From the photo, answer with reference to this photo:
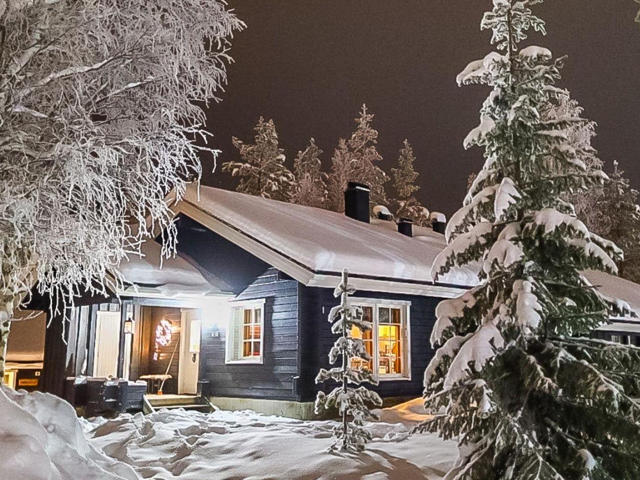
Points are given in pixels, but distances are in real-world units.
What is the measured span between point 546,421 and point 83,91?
7427 mm

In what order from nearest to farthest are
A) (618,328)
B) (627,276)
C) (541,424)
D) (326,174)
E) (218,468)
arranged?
(541,424)
(218,468)
(618,328)
(627,276)
(326,174)

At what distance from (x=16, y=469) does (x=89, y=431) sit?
7.51 meters

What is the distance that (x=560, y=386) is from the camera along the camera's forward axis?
626 cm

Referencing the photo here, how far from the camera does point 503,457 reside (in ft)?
21.4

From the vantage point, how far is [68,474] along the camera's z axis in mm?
4680

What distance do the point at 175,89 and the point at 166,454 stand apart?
17.6 ft

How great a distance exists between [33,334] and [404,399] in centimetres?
1431

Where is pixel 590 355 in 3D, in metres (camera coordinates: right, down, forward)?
(2.77, 1.19, 6.44)

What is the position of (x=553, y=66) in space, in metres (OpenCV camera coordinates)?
(2.58, -1.92, 6.87)

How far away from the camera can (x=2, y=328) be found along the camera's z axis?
44.0 ft

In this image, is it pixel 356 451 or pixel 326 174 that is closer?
pixel 356 451

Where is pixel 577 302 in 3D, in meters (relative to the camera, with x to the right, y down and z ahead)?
(2.72, 0.66, 6.63)

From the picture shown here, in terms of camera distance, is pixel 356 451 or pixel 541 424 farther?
pixel 356 451

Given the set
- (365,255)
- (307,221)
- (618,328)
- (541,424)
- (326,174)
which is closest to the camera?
(541,424)

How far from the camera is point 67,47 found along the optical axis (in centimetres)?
853

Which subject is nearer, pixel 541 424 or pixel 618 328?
pixel 541 424

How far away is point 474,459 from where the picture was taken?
6402 millimetres

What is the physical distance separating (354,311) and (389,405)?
6.50m

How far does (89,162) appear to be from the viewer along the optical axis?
8535mm

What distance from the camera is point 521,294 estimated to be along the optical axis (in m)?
6.19

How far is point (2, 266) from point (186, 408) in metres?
6.90

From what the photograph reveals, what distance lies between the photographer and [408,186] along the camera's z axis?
52379 millimetres
